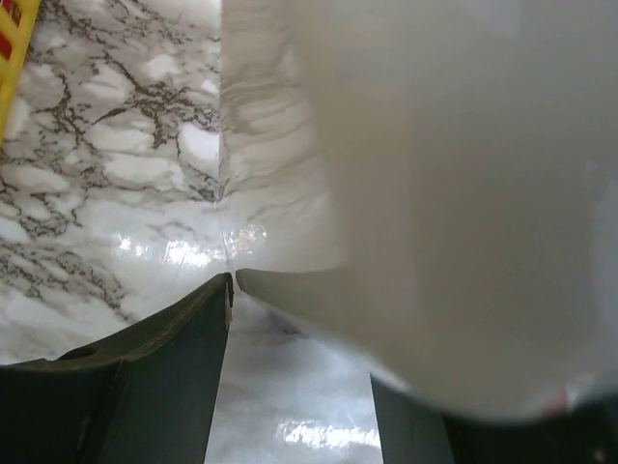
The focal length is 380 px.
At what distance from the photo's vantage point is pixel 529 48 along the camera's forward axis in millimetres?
227

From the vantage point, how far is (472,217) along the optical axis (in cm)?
21.2

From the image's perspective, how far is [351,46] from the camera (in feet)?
0.659

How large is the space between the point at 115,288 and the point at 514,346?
201 millimetres

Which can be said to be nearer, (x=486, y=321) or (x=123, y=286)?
(x=123, y=286)

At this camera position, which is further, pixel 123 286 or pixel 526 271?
pixel 526 271

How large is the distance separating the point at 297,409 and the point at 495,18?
24.2cm

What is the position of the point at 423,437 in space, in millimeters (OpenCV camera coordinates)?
(21, 37, 69)

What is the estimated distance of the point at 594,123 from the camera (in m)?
0.236

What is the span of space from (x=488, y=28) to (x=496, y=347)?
182 mm

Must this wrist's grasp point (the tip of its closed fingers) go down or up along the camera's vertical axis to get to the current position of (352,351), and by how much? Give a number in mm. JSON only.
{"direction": "down", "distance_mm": 37}

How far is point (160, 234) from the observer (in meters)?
0.166

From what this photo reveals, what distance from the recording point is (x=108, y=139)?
6.49 inches

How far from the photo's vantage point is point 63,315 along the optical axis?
0.503 feet

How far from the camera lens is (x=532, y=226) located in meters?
0.221

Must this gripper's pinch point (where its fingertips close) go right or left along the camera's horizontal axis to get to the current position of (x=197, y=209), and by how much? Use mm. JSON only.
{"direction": "left", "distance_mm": 45}

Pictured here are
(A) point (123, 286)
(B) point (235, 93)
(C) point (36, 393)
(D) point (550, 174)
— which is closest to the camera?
(C) point (36, 393)

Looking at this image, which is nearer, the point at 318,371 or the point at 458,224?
the point at 318,371

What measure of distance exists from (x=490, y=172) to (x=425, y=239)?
0.191 feet

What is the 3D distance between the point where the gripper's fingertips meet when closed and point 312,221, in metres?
0.049

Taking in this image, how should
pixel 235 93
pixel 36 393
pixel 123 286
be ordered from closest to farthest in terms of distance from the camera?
pixel 36 393 → pixel 123 286 → pixel 235 93

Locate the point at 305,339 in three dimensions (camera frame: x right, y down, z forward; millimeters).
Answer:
(-3, 48, 175)

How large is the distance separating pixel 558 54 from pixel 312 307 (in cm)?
21.8

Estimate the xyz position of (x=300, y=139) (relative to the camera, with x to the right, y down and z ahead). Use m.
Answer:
(-0.005, -0.049, 0.192)

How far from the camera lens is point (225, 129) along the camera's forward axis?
0.178m

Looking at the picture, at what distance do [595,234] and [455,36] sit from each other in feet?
0.472

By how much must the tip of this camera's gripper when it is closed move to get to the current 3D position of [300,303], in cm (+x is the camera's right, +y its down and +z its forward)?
(0.1, 1.3, 3.3)
